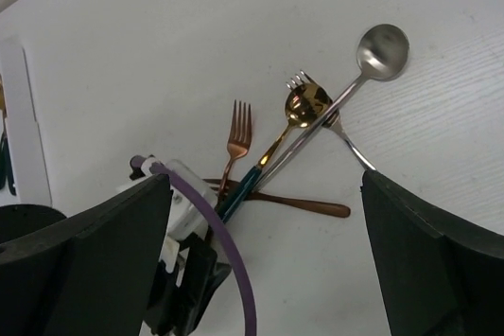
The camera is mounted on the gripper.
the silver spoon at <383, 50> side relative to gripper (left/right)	Right
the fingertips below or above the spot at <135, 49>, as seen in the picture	Below
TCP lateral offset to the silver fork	Right by 2.4 inches
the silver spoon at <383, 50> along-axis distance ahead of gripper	7.6 inches
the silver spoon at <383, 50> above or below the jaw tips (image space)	Above
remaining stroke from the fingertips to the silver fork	6.3 inches
